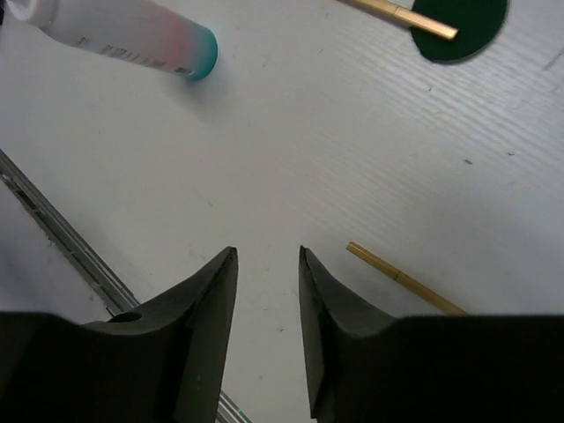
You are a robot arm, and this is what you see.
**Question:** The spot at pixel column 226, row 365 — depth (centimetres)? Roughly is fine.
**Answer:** 34

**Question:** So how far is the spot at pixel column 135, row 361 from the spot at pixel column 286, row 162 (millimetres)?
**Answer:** 236

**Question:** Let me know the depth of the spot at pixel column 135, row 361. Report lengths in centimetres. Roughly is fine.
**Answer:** 5

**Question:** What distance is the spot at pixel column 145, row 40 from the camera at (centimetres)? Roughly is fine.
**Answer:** 23

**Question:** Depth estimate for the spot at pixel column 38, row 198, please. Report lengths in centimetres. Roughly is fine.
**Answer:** 47

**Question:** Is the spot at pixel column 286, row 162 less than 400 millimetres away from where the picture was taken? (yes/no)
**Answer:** Yes

